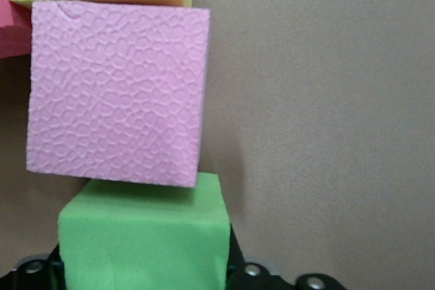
the pink block at (117, 92) physical width - 6.0 cm
direct distance the green block at (145, 252)–the pink block at (117, 92) - 5.5 cm
depth to the green block at (145, 252) - 11.4 cm
the pink block at (117, 92) distance to camera - 11.4 cm
